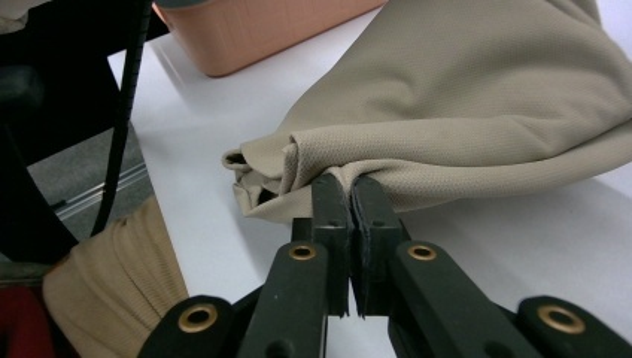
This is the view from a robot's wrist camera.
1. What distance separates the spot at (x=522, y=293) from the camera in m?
0.152
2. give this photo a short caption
gripper pinching a folded beige fabric
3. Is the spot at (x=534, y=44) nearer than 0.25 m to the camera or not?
yes
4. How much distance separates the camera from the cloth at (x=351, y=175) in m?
0.108
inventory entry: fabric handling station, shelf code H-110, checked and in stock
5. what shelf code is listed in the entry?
H-110
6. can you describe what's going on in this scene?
a black gripper is closed on the edge of a folded beige cloth lying on a white tabletop. a pinkish-orange container sits behind it, and a black cable hangs past the table on the left. more tan ribbed fabric shows at the lower left.
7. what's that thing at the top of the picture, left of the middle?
it's a pinkish-orange container, with only its lower part in view.
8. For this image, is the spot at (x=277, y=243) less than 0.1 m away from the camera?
no
